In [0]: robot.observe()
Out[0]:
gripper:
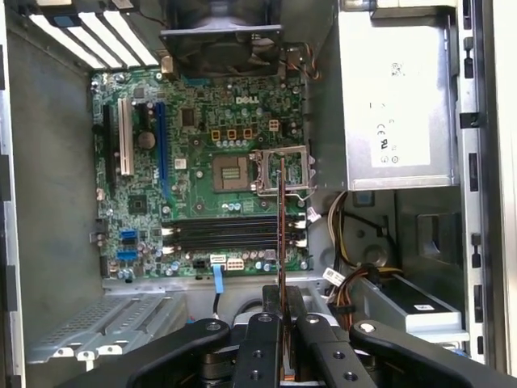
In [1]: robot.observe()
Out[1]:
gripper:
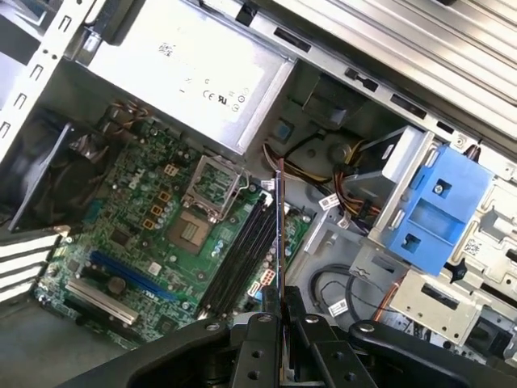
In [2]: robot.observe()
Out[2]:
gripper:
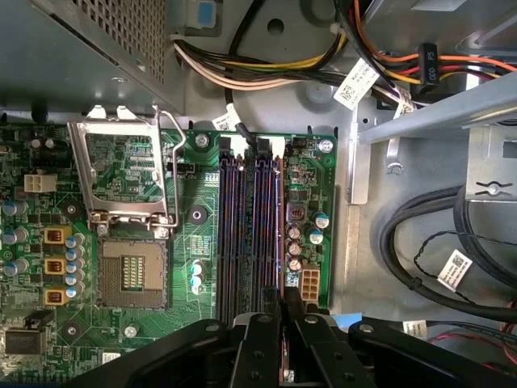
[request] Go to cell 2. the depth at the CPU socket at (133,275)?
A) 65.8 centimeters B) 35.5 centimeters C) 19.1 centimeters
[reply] C)
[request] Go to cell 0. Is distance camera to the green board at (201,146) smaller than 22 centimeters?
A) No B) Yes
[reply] A)
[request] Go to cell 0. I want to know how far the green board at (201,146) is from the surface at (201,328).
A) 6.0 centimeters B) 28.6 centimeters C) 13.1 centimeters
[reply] B)
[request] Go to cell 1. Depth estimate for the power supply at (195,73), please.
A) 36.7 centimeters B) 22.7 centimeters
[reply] B)
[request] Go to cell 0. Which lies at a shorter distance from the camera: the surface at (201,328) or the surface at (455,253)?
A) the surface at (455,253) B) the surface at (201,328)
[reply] B)
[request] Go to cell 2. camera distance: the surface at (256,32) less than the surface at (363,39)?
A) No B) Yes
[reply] A)
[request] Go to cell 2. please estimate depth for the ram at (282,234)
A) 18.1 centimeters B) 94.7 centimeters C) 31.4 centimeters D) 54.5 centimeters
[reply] A)
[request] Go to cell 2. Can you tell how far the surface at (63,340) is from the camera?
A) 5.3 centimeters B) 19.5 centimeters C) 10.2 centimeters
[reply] B)
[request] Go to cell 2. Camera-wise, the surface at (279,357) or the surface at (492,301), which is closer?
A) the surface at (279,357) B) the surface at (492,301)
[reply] A)
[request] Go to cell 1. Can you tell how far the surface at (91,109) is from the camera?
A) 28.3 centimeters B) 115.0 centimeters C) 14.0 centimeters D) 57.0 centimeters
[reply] A)
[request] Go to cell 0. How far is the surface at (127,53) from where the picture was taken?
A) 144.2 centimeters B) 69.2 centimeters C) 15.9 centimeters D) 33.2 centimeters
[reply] D)
